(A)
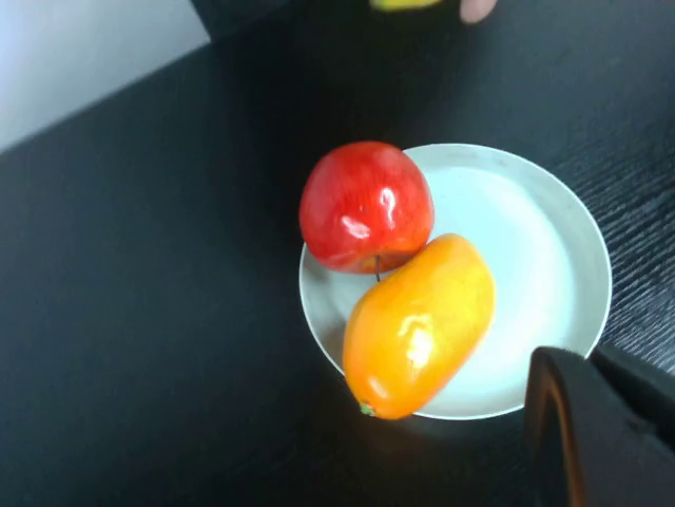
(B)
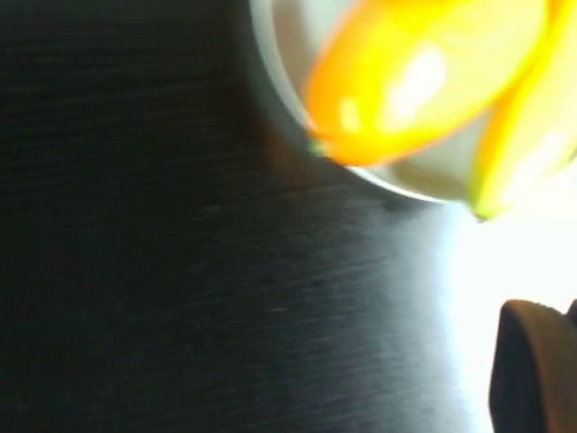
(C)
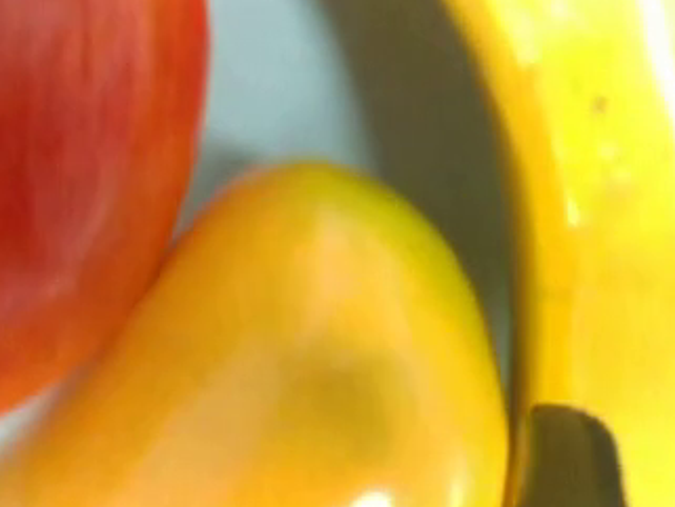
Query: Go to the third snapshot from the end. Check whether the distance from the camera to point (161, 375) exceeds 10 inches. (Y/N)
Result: Y
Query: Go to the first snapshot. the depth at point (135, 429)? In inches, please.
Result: The camera is 16.0 inches from point (135, 429).
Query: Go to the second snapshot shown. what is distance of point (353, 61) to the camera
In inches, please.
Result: Maybe 10.1 inches.
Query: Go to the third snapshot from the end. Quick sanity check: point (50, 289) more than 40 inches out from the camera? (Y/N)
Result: N
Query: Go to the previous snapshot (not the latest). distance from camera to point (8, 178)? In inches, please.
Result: 11.8 inches or so.
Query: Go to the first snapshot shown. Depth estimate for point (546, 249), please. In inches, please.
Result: That's 15.5 inches.
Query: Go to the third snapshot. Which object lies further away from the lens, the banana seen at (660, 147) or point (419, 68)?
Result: point (419, 68)
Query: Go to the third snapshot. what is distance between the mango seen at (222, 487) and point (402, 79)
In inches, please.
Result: Best guess: 2.4 inches.
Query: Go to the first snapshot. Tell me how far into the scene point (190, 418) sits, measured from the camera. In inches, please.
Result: Maybe 15.8 inches.
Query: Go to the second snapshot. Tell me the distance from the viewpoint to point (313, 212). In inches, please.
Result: 12.4 inches, roughly.
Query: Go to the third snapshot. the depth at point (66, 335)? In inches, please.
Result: It's 5.6 inches away.
